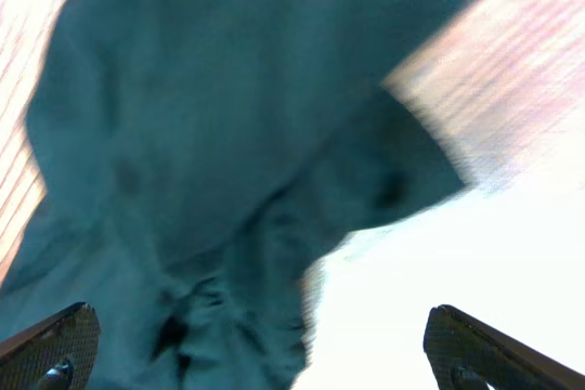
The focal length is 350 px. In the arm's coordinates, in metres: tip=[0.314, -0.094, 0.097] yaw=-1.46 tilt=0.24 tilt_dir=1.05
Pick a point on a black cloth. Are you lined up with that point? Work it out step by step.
Black cloth: at (229, 147)
Going straight down, the gripper lands at: (299, 204)
Gap right in the picture: about -0.038 m
Gap up in the picture: about 0.030 m
Picture right, in the arm's axes = (cos(yaw), sin(yaw)) = (cos(-1.46), sin(-1.46)) = (0.111, -0.994)
Picture up, in the arm's axes = (-sin(yaw), cos(yaw)) = (0.994, 0.111)
Move = gap right * picture right + gap up * picture up = -0.038 * (0.111, -0.994) + 0.030 * (0.994, 0.111) = (0.026, 0.041) m
Goal = tip + move = (0.314, -0.094) + (0.026, 0.041) = (0.340, -0.053) m
Length of the move = sqrt(0.026^2 + 0.041^2) = 0.049 m
Lined up (within 0.02 m)? 0.049 >= 0.02, so no
